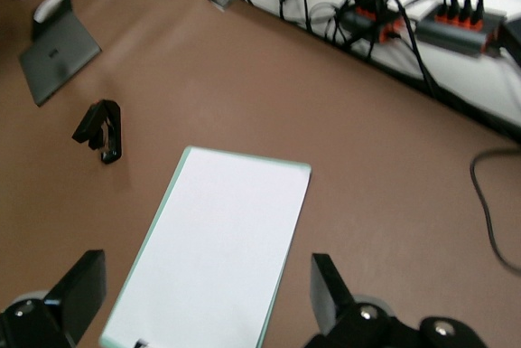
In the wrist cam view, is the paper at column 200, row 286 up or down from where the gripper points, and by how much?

6.7in down.

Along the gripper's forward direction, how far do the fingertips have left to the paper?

About 10.7in.

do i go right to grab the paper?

No.

